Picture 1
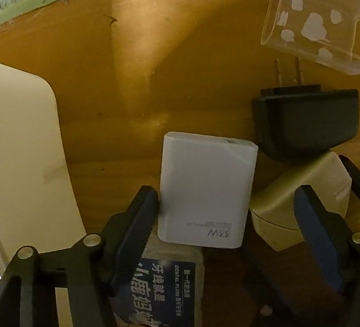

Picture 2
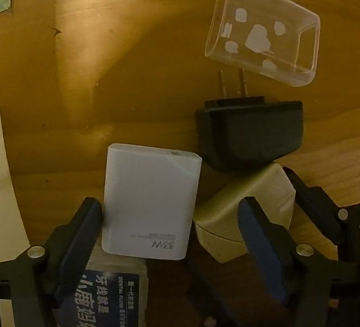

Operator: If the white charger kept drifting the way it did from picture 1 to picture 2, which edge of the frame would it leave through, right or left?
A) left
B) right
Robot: A) left
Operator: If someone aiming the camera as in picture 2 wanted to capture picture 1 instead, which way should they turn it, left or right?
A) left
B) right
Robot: A) left
